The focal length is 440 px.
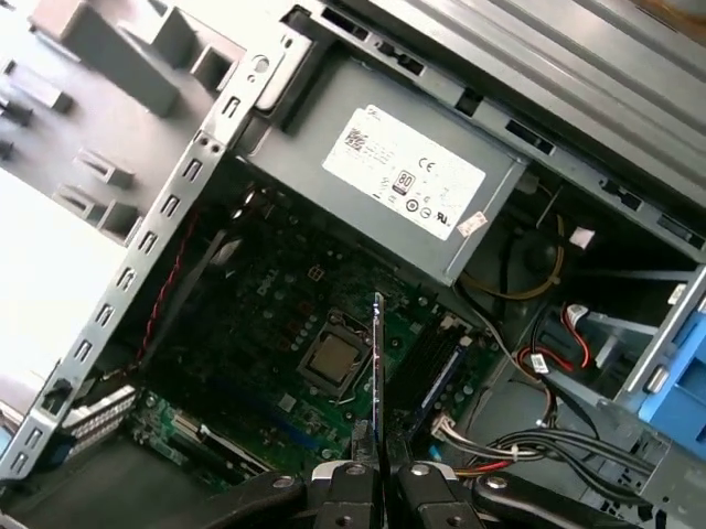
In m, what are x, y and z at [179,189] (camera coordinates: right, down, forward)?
(-0.089, -0.042, 0.224)

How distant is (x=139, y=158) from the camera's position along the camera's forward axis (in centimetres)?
39.1

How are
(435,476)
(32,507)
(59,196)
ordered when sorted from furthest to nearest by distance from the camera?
(59,196), (32,507), (435,476)

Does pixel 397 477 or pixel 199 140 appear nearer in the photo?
pixel 397 477

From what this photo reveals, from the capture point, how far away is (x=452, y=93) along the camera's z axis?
224 millimetres

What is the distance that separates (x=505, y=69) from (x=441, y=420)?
308 mm

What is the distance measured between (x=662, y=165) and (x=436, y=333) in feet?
0.819

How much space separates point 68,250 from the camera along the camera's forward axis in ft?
1.307

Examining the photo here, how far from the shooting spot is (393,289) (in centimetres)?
37.8

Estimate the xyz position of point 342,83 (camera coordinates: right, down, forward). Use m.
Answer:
(-0.005, -0.101, 0.235)

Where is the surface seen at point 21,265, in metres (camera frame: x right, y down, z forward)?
(-0.305, -0.005, 0.400)

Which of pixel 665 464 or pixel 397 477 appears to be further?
pixel 665 464

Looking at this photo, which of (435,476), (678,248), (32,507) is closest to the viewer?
(435,476)

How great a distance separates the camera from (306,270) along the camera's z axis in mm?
379

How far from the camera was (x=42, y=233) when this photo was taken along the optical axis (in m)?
0.399

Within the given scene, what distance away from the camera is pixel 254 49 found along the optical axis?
22.4cm

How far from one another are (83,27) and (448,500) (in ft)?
1.027

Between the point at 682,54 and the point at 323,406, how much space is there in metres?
0.440

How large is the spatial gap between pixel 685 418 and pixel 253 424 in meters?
0.283

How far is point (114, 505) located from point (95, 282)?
0.628ft

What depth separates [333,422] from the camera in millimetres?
380

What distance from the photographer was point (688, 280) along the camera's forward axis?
23.7cm

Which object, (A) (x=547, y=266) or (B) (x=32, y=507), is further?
(A) (x=547, y=266)
